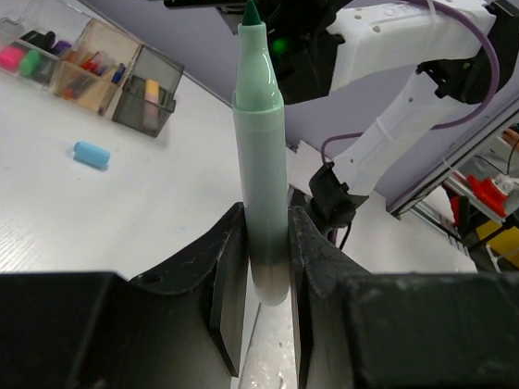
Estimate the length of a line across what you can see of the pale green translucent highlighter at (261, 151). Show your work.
Physical size ≈ 1.4 cm
Opposite edges: (238, 153), (285, 150)
Size in pixels = √((285 - 238)² + (153 - 150)²) = 47 px
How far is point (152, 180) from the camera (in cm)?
52.5
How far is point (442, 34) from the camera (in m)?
0.352
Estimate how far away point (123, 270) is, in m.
0.408
